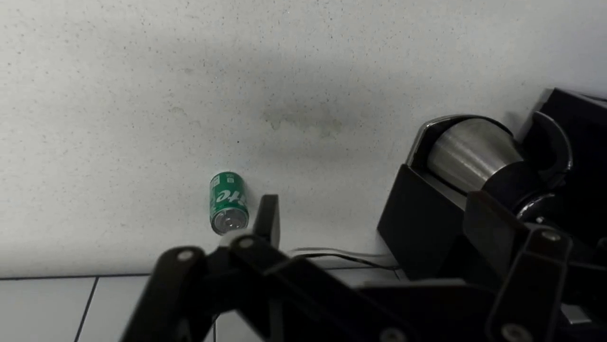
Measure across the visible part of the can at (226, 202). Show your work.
Real size ≈ 5.3 cm
Endpoints: (209, 205), (246, 199)
Apparent size = √((246 − 209)² + (205 − 199)²) = 37 px
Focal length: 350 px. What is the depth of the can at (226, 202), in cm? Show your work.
Distance from the camera = focal length × real size ÷ apparent size = 350 × 5.3 ÷ 37 = 50.1 cm
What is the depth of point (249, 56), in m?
0.492
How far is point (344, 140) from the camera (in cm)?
60.2
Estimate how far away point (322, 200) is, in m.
0.660
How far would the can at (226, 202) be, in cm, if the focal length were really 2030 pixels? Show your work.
Distance from the camera = focal length × real size ÷ apparent size = 2030 × 5.3 ÷ 37 = 290.8 cm
